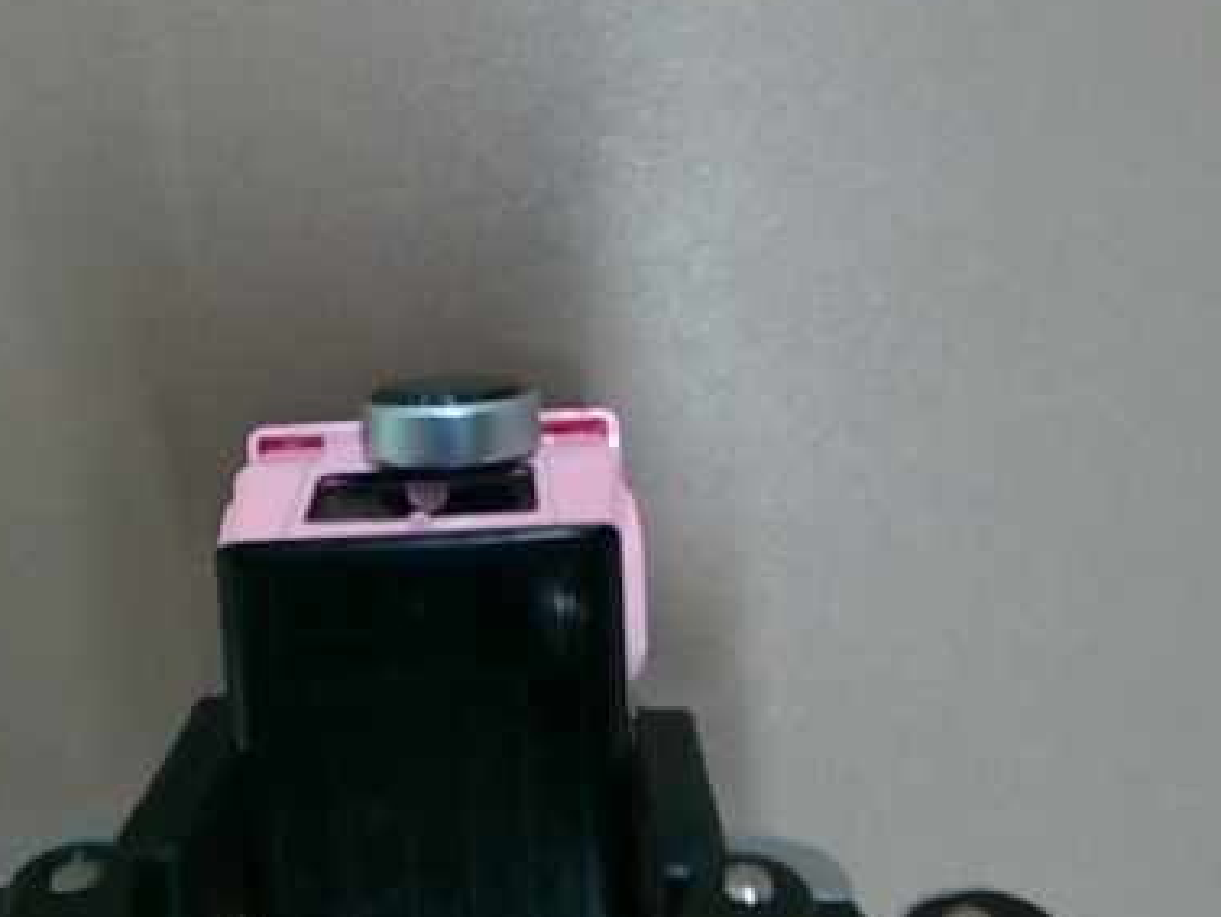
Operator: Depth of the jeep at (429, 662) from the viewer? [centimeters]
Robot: 13.3
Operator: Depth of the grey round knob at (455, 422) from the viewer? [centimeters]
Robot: 14.2
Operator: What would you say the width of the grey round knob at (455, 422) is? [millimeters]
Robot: 10
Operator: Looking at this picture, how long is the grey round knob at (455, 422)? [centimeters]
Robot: 2.0
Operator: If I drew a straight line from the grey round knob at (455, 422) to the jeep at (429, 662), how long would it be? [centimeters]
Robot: 2.7
